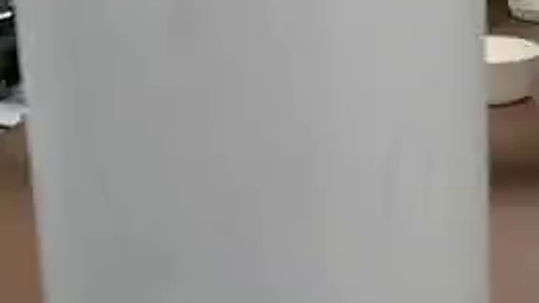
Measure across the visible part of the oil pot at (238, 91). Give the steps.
Physical size ≈ 5.3 cm
Opposite edges: (27, 91), (481, 79)
Apparent size = √((481 - 27)² + (91 - 79)²) = 454 px
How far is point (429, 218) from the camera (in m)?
0.091
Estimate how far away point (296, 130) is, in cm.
8.1
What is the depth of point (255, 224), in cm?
8.1
